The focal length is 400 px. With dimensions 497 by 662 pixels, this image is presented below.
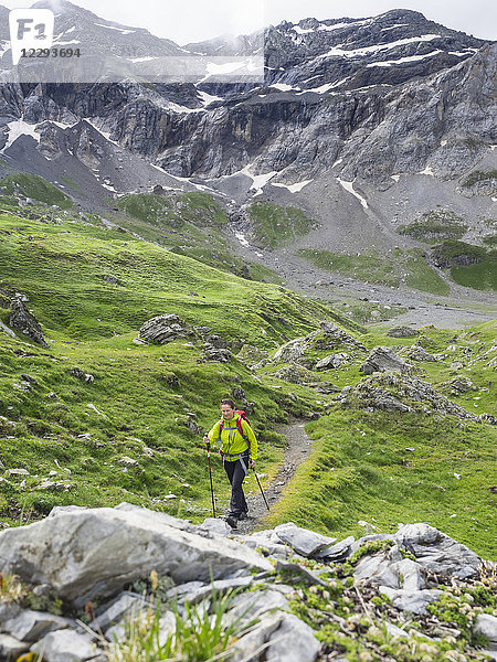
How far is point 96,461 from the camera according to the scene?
693 inches

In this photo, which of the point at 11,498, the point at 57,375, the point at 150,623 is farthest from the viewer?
the point at 57,375

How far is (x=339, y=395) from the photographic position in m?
39.7

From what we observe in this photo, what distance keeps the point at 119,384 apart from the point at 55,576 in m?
23.9

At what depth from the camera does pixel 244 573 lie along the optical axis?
633cm

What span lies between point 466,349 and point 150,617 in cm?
7940

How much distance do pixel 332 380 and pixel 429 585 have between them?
134 ft

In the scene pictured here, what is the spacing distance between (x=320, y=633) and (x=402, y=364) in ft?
149

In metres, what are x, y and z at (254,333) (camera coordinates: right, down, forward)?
(1.12, 0.51, 73.25)

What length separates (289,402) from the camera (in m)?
37.0

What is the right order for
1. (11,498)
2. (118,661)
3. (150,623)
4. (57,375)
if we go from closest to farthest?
(118,661) < (150,623) < (11,498) < (57,375)

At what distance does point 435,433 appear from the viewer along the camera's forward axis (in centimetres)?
3009

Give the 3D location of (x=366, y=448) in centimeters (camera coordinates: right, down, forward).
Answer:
(822, 822, 2769)

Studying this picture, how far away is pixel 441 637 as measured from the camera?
6.41 meters

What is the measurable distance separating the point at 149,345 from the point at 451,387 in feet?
119

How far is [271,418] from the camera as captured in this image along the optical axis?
1321 inches

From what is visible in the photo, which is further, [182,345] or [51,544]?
[182,345]

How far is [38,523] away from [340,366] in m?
50.4

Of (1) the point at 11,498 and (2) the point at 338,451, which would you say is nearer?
(1) the point at 11,498

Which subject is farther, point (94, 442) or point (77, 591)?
point (94, 442)

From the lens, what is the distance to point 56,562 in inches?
217

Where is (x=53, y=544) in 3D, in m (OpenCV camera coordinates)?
(-2.75, 3.02, 5.59)

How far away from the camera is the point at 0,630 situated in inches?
185
